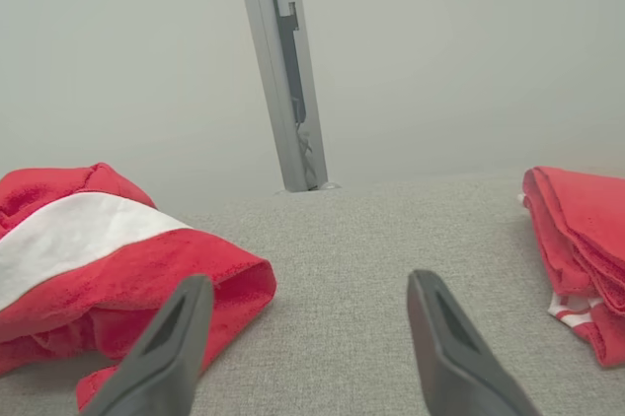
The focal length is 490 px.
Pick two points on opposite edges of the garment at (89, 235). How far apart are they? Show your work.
Physical span ≈ 10.4 cm
Edge pixels: (83, 169), (100, 351)
Span in the image = √((100 − 83)² + (351 − 169)²) = 183 px
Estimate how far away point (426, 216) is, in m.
0.36
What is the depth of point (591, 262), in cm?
22.5
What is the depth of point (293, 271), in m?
0.32
